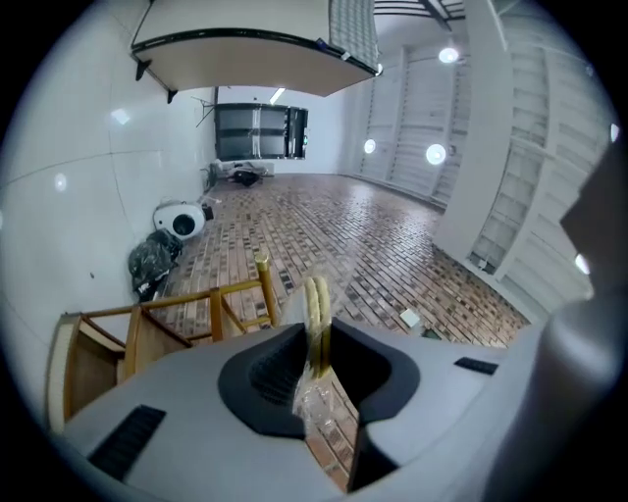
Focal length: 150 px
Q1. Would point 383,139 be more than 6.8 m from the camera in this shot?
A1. no

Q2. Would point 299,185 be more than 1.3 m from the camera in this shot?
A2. yes

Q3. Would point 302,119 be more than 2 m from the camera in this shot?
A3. yes

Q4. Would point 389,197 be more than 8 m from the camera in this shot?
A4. no

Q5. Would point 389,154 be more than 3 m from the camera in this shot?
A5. yes

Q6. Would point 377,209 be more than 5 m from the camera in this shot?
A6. no

